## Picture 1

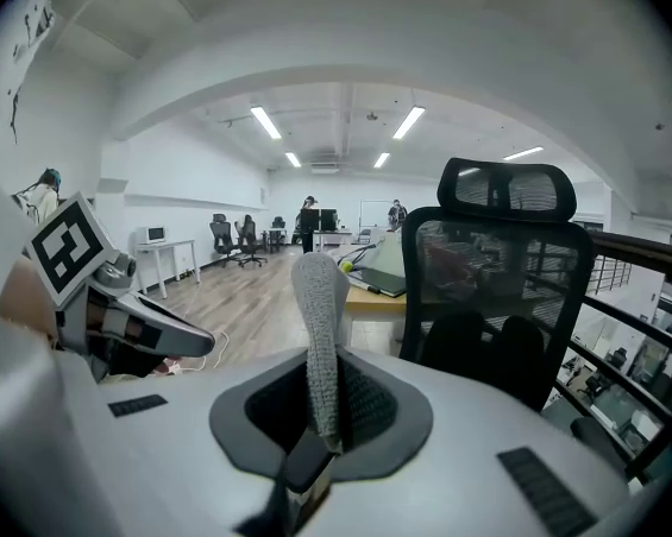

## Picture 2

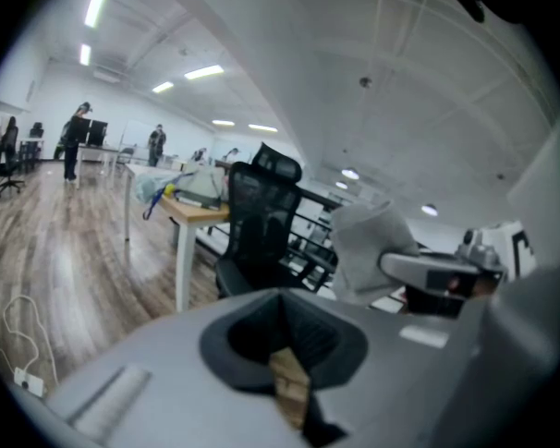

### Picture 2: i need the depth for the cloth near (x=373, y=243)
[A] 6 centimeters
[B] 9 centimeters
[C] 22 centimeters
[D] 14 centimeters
D

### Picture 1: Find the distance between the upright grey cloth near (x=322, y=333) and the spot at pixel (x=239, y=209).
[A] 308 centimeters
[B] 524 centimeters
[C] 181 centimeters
B

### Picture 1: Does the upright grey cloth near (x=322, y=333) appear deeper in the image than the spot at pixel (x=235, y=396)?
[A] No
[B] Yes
B

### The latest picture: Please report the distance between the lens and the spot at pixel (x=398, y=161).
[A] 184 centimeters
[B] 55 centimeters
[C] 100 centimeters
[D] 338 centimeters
D

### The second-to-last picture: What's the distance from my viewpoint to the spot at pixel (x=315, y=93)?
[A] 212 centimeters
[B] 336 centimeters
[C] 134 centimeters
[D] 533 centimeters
A

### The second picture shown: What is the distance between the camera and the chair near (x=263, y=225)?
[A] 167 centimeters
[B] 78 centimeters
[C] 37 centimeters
B

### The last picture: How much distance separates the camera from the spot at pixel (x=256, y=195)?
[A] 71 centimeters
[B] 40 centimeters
A

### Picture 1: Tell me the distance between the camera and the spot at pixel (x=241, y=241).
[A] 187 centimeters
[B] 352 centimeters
B

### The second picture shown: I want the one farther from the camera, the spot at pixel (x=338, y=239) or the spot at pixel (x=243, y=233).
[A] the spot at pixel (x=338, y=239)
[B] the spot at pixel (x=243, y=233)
B

